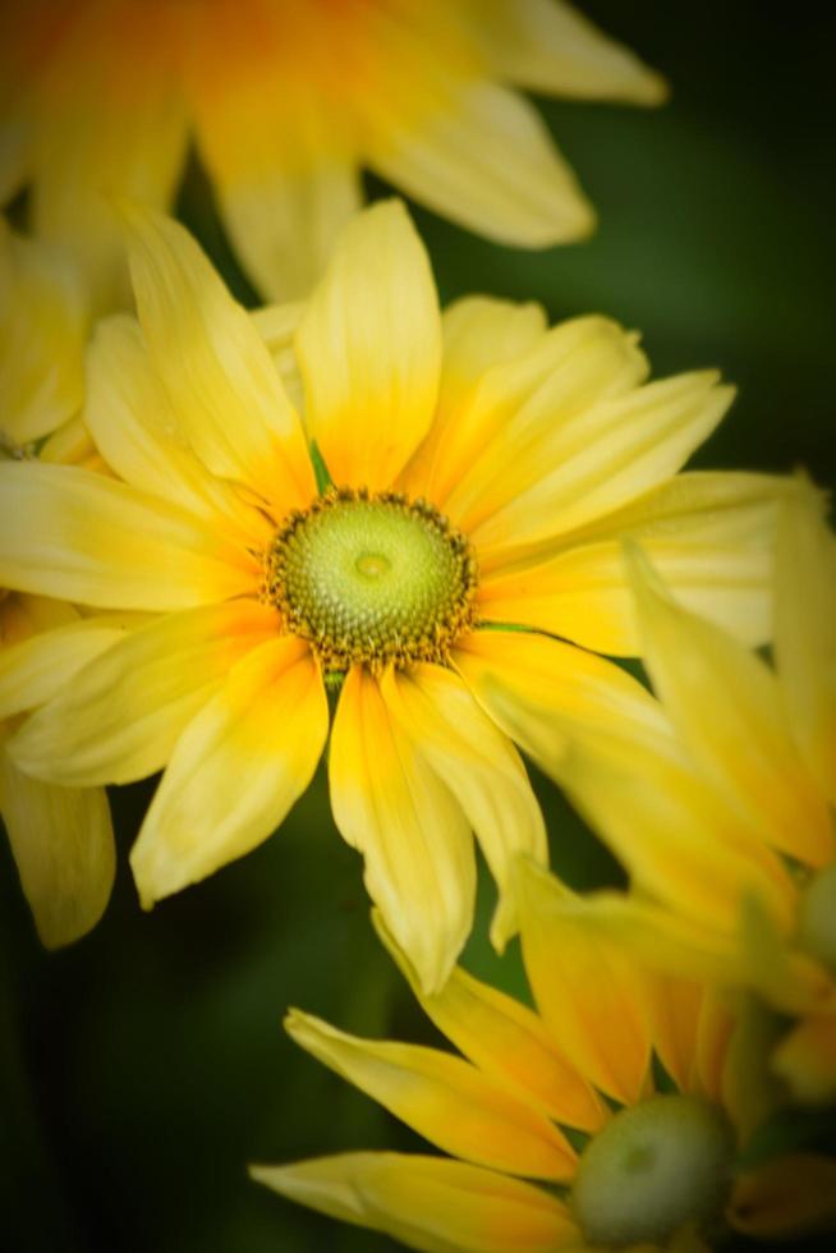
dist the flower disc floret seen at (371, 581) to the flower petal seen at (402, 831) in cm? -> 2.8 cm
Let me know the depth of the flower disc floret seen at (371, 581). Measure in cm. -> 24.9 cm
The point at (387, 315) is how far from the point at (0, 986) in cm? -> 8.5 cm
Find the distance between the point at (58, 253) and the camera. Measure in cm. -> 27.1 cm
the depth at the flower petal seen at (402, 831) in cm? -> 23.6 cm
